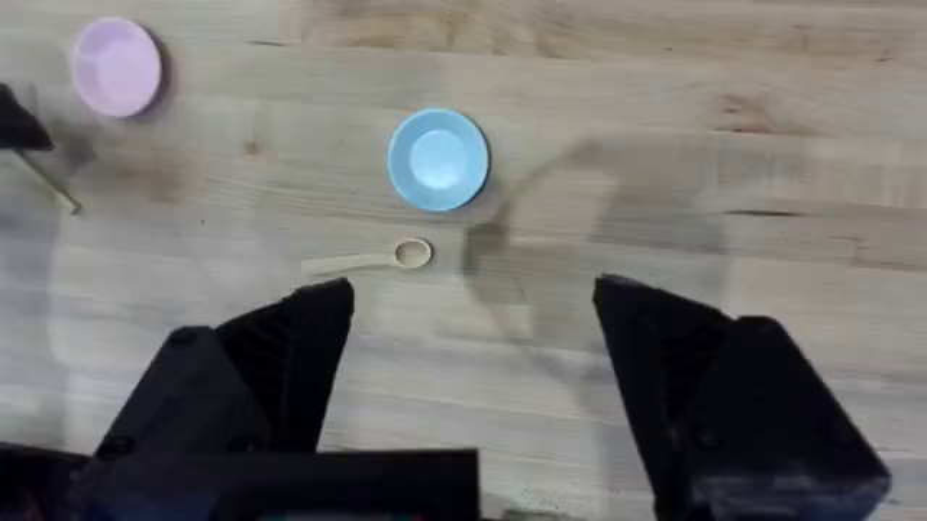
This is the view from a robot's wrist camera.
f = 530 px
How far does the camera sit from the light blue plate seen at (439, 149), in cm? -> 41.5
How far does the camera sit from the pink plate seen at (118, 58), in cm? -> 43.8
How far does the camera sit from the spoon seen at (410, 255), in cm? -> 43.2
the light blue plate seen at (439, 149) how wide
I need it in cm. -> 8.0
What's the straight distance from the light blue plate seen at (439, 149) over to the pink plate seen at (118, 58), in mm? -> 280
